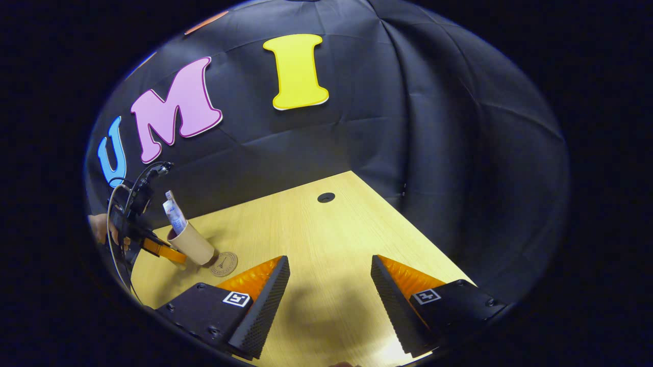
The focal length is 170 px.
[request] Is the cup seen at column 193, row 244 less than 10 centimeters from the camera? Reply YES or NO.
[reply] NO
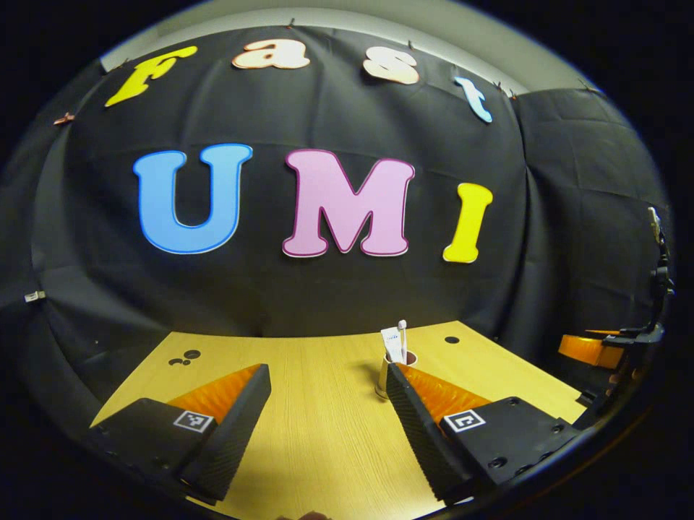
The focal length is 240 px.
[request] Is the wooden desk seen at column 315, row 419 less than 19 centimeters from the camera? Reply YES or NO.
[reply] NO
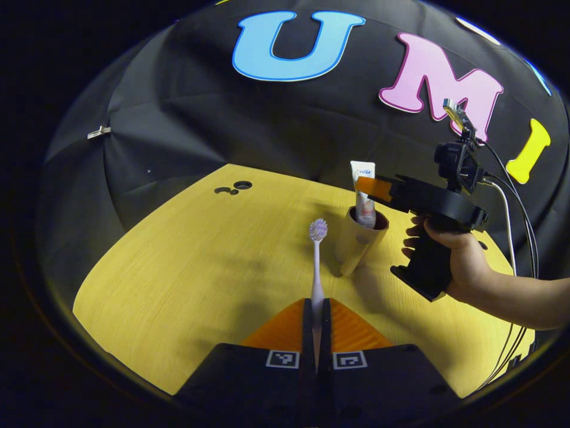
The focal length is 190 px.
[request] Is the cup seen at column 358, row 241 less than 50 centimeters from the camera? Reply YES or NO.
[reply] YES
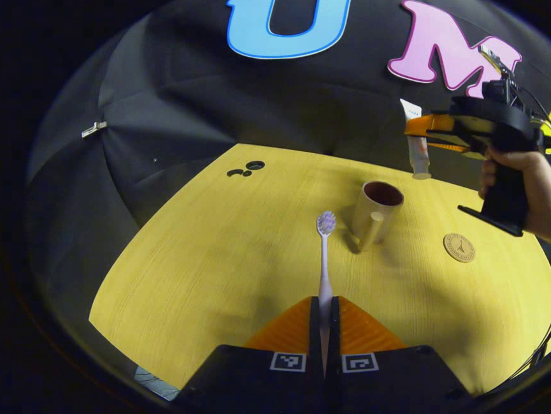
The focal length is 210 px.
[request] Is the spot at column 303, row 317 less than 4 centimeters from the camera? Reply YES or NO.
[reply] NO
